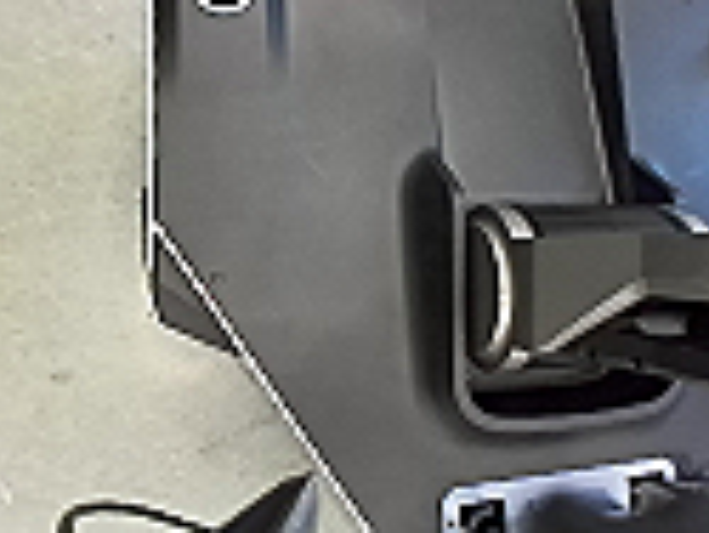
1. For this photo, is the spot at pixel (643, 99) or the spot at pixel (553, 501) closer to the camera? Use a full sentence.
Of the spot at pixel (643, 99) and the spot at pixel (553, 501), the lower depth value goes to the spot at pixel (553, 501).
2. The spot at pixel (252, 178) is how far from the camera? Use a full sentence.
The camera sees the spot at pixel (252, 178) at a depth of 0.402 metres.
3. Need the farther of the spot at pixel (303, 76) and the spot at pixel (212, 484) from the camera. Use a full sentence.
From the camera's viewpoint, the farther of the spot at pixel (303, 76) and the spot at pixel (212, 484) is the spot at pixel (212, 484).
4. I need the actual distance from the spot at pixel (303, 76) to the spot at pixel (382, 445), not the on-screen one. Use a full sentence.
Going straight from the spot at pixel (303, 76) to the spot at pixel (382, 445) covers 0.296 metres.
